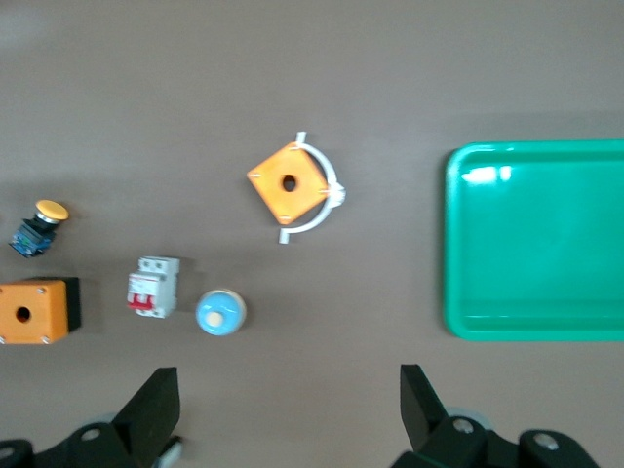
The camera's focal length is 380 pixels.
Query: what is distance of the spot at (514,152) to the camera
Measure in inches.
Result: Looking through the camera, the spot at (514,152) is about 19.2 inches away.
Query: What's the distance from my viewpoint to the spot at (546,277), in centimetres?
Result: The distance from the camera to the spot at (546,277) is 51.9 centimetres.
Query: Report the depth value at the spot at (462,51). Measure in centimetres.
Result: The camera is separated from the spot at (462,51) by 49.9 centimetres.
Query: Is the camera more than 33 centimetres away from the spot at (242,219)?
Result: yep
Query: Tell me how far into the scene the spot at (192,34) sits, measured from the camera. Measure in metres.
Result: The spot at (192,34) has a depth from the camera of 0.511 metres.
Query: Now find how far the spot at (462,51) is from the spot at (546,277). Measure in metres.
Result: Measured point to point, the spot at (546,277) and the spot at (462,51) are 0.329 metres apart.
